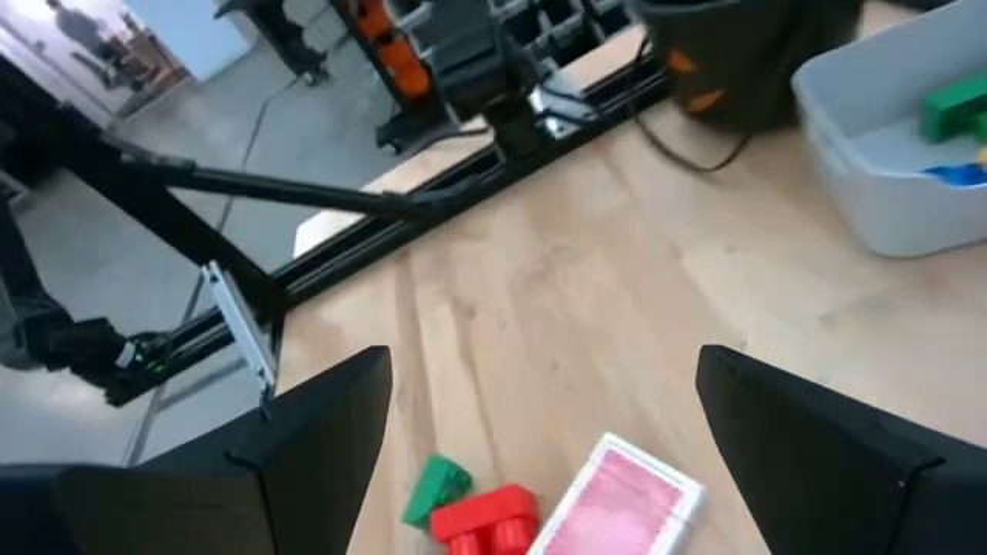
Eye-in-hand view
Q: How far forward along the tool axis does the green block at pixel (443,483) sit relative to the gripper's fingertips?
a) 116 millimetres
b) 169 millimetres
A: b
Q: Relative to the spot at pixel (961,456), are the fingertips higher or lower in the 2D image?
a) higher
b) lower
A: a
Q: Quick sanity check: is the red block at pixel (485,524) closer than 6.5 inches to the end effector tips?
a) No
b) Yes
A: a
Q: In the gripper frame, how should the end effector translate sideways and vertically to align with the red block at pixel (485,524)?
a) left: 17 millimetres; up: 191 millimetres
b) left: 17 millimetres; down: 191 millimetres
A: b
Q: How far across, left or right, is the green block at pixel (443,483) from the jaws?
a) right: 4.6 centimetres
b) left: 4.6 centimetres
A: b
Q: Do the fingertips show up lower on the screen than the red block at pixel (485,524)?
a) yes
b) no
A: b
